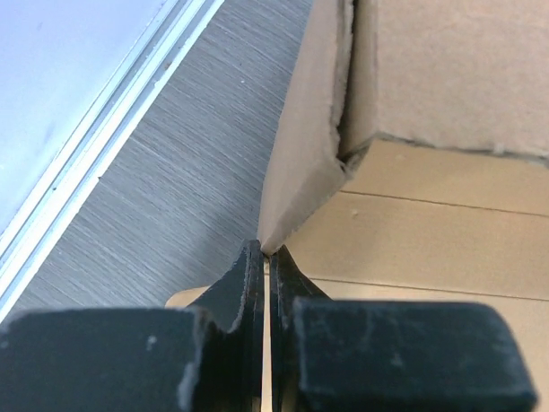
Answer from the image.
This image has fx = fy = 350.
* **true distance the spot at (x=76, y=129) to the spot at (x=157, y=22):** 13.0 centimeters
* **the spot at (x=178, y=135) observed depth:** 29.9 centimeters
* **distance from the spot at (x=146, y=38) to the spot at (x=178, y=135):** 11.9 centimeters
* **range to the spot at (x=157, y=22):** 33.9 centimeters
* **camera range to the spot at (x=146, y=38):** 33.9 centimeters
